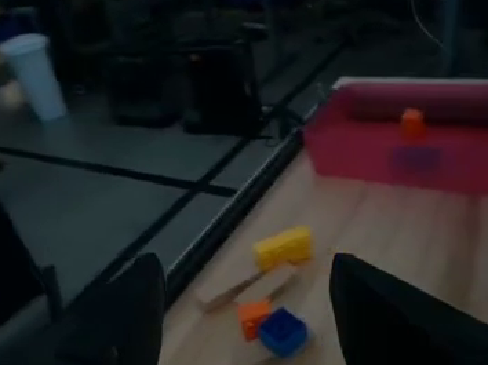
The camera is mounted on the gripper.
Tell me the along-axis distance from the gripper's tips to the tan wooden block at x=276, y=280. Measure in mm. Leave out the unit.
321
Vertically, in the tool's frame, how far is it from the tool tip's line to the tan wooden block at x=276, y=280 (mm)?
down by 185
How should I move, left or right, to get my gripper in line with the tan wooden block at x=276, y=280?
right
